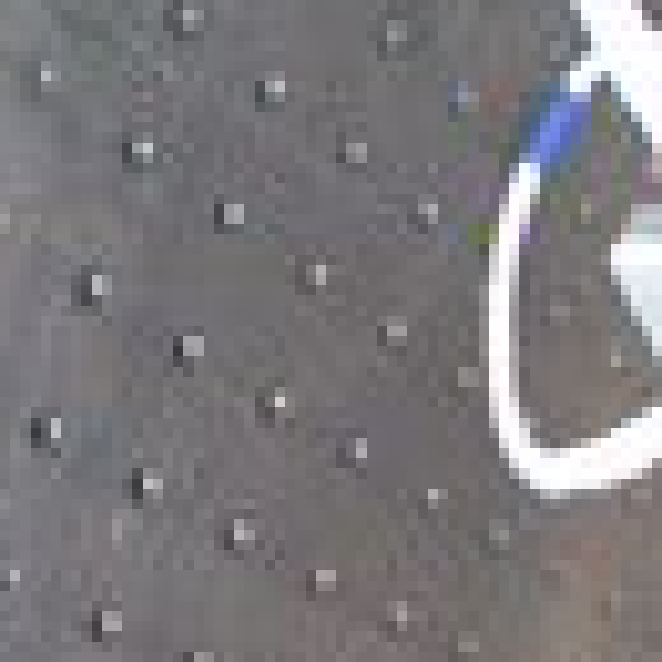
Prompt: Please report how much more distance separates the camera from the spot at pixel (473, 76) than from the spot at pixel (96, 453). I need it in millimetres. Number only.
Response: 47

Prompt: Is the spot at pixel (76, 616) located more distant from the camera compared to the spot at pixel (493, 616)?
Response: no

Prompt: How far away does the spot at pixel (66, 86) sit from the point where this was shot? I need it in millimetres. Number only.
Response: 222

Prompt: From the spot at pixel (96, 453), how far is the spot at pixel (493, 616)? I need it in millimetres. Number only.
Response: 120

